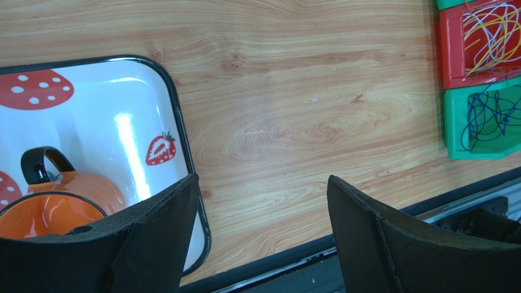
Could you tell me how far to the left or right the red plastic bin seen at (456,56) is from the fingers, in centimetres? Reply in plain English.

The lateral move that lines the hand up with the red plastic bin seen at (456,56) is 30.0 cm to the right.

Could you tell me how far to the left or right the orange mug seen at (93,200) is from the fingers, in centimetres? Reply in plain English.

The lateral move that lines the hand up with the orange mug seen at (93,200) is 14.3 cm to the left.

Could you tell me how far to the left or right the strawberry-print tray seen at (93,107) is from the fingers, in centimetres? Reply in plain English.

The lateral move that lines the hand up with the strawberry-print tray seen at (93,107) is 18.4 cm to the left.

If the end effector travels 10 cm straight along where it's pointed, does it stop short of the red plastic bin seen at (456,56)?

Yes.

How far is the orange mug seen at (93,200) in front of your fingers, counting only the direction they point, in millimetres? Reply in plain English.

The gripper's remaining advance to be level with the orange mug seen at (93,200) is 25 mm.

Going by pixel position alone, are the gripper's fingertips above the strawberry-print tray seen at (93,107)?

No.

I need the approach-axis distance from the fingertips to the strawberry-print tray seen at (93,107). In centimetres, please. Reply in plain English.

Along the gripper's pointing direction, the strawberry-print tray seen at (93,107) lies ahead of the fingertips by 13.1 cm.

